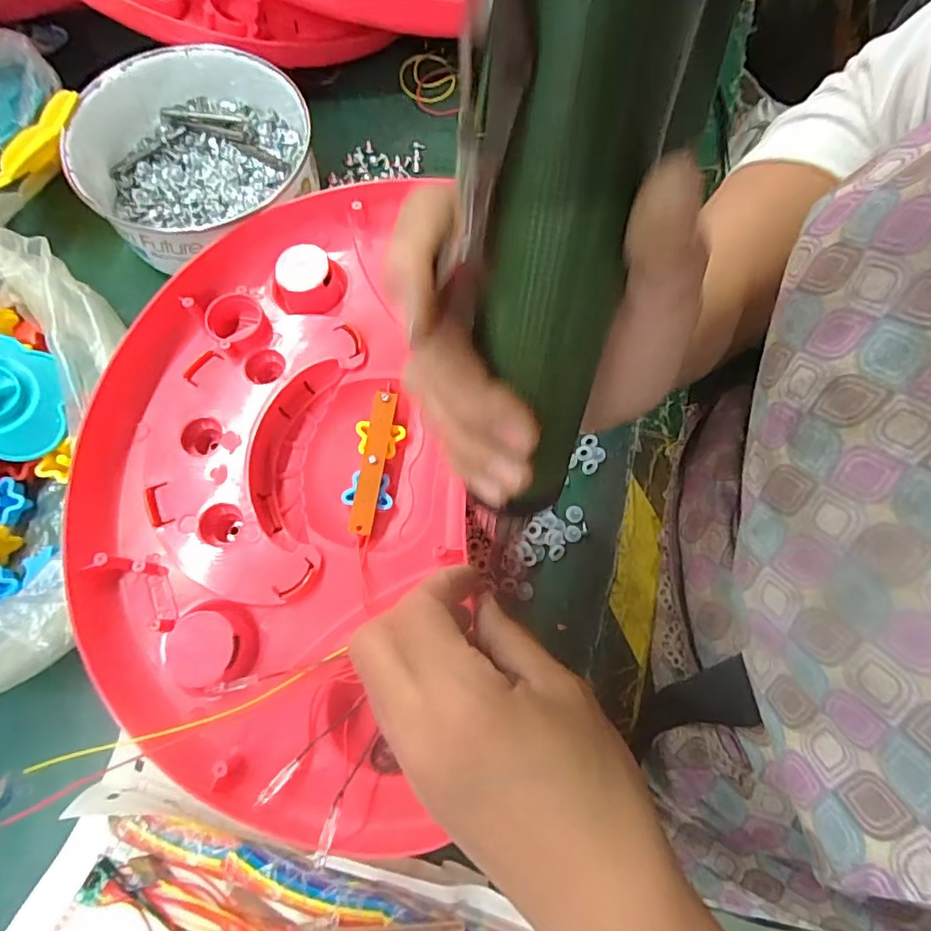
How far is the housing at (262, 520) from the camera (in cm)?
28.6
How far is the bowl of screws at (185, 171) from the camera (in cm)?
34.0
